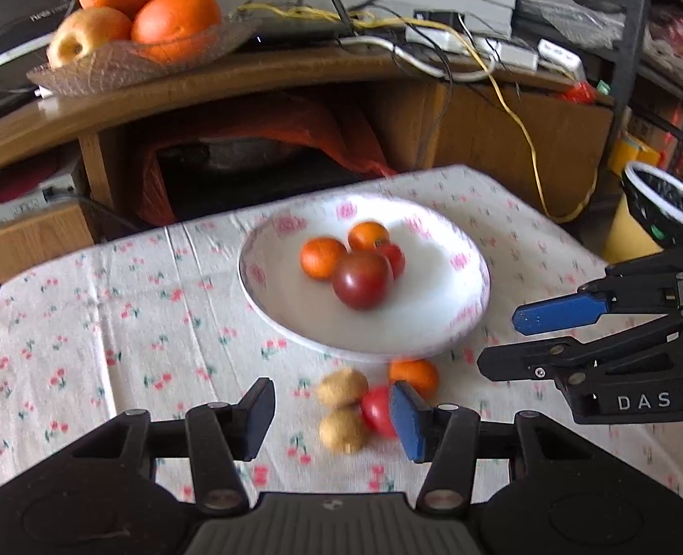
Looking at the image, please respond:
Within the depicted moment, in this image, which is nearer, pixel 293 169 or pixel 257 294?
pixel 257 294

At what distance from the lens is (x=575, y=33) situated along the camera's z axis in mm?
551

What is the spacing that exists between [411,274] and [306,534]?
25.7 centimetres

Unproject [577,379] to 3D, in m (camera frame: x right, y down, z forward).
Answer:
(0.086, 0.036, 0.113)

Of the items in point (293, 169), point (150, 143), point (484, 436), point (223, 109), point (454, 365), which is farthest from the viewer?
point (293, 169)

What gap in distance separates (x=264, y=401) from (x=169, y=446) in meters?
0.04

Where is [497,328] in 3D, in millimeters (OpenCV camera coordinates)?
(118, 37, 265)

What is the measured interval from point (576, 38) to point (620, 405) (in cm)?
81.9

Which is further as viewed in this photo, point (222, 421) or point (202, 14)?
point (202, 14)

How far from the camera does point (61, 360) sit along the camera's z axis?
205mm

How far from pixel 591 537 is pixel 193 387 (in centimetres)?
21.6

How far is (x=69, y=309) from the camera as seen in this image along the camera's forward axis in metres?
0.24

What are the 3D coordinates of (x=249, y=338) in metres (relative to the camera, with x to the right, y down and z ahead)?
(-0.061, 0.040, 0.243)

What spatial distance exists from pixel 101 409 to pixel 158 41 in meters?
0.29

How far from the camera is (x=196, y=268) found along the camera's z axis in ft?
0.94

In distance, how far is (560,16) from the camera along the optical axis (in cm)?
57.6

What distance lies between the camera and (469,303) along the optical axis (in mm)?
251

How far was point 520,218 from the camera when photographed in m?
0.39

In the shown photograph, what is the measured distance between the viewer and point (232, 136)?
1.297 ft

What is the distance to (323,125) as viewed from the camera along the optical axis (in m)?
0.45

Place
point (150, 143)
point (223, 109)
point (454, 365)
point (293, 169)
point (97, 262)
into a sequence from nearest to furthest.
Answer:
point (454, 365), point (97, 262), point (150, 143), point (223, 109), point (293, 169)

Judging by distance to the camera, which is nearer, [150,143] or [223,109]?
[150,143]

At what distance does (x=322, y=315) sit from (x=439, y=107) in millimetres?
337
